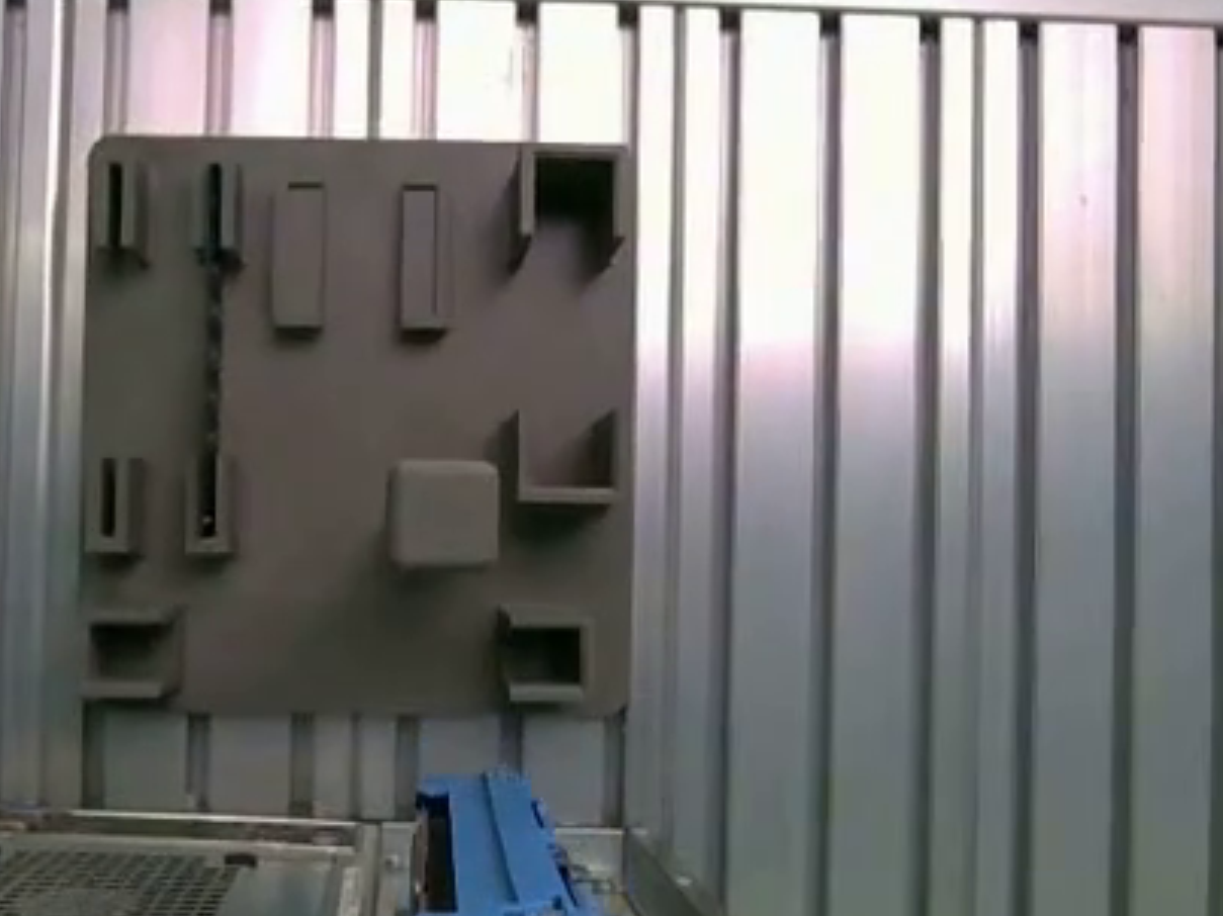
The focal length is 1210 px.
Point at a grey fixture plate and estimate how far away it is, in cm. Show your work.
Position in the image: (362, 347)
Endpoints: (353, 712), (359, 145)
Size in pixels = √((359 − 353)² + (712 − 145)²) = 567 px
True size ≈ 21.4 cm
Depth = focal length × true size ÷ size in pixels = 1210 × 21.4 ÷ 567 = 45.7 cm
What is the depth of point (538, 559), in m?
0.454
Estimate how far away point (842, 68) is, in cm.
46.8
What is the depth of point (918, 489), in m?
0.465
